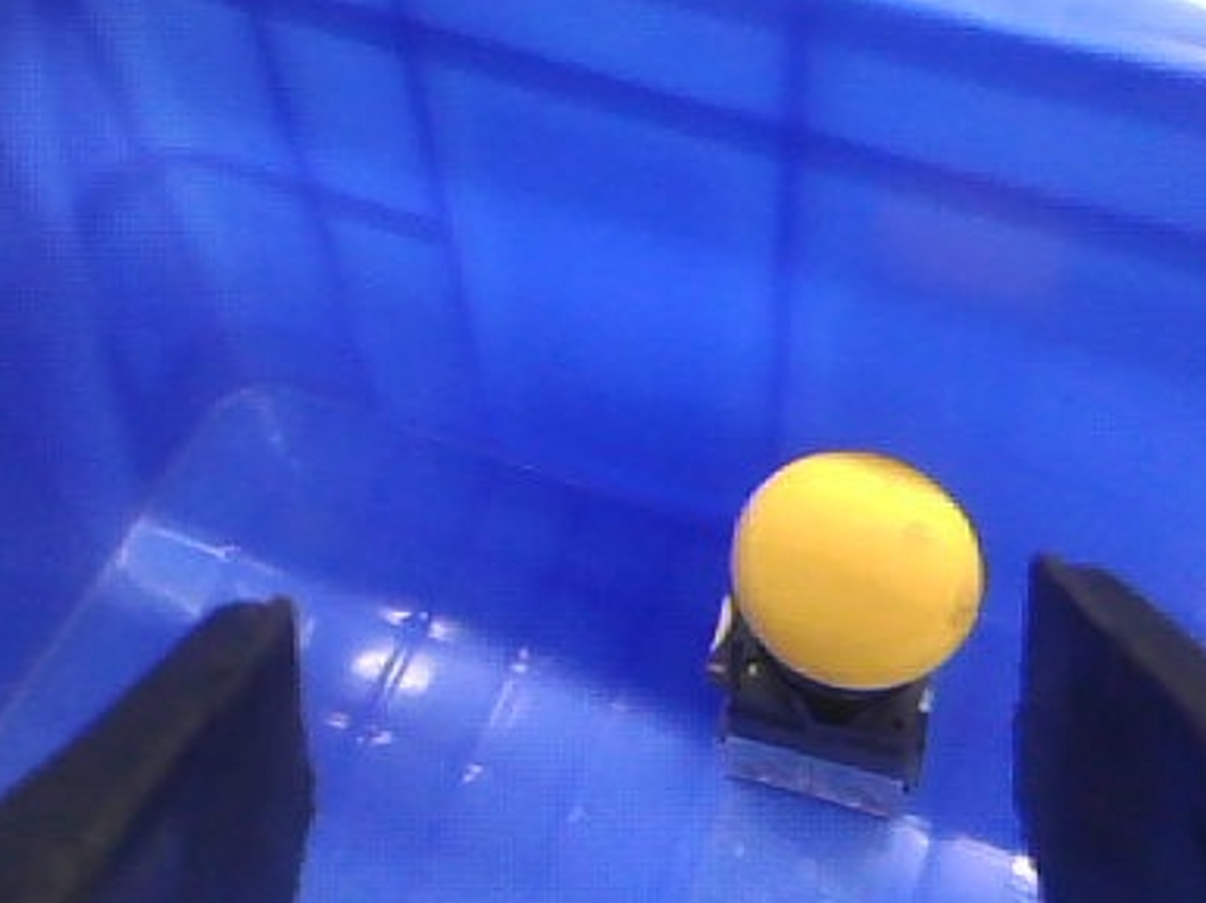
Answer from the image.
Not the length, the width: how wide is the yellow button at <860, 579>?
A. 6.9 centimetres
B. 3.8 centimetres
B
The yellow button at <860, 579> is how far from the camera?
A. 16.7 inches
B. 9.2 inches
B
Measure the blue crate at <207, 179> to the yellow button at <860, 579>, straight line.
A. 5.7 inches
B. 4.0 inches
A
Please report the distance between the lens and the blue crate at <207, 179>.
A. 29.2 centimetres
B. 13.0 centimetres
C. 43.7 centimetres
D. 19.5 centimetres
A
